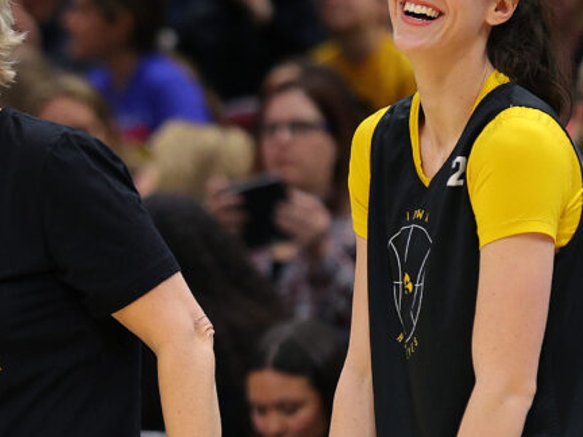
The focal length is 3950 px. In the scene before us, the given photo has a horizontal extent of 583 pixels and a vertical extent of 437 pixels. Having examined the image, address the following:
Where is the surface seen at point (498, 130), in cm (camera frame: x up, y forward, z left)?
(13, 584, -31)

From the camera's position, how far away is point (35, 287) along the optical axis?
20.4 ft

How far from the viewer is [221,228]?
1191 centimetres

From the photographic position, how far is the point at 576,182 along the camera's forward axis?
5.93 metres

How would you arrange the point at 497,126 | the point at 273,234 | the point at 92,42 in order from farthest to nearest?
the point at 92,42 → the point at 273,234 → the point at 497,126

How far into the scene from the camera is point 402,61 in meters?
16.4

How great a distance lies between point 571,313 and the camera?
5921 millimetres

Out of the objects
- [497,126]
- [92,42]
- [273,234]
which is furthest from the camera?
[92,42]

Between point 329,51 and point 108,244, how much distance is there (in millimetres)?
10950

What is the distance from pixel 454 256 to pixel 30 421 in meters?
0.75

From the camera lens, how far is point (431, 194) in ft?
19.7

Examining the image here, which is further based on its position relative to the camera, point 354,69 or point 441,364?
point 354,69

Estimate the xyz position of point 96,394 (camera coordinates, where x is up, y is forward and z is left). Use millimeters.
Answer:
(-279, 6248, 309)

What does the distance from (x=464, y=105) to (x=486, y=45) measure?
16 cm

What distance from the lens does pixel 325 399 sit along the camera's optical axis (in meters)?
10.8

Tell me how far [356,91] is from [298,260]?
3533 mm

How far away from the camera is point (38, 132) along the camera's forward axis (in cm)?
636

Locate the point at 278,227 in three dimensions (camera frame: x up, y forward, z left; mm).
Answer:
(-30, 13529, 44)

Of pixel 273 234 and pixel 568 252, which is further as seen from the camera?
pixel 273 234

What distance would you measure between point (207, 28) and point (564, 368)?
12805 millimetres

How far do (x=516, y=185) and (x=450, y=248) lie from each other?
8.0 inches

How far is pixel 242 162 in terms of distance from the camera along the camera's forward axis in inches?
575

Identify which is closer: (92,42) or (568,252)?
(568,252)
